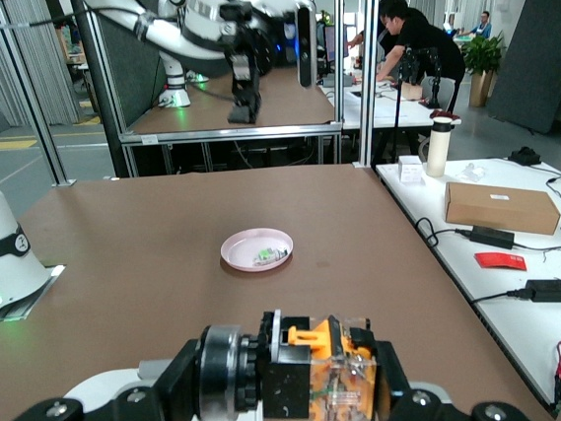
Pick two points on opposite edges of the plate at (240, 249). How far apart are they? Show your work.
Actual size ≈ 18.1 cm
Edges: (221, 249), (292, 249)
Size in pixels = 292 - 221 = 71 px
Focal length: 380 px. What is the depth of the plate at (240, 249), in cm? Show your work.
Depth = focal length * actual size / size in pixels = 380 * 18.1 / 71 = 96.9 cm
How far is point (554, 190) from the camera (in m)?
1.29
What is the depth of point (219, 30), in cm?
54.1
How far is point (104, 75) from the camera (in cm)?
168.2
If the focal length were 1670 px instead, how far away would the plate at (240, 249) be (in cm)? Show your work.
Depth = focal length * actual size / size in pixels = 1670 * 18.1 / 71 = 425.7 cm
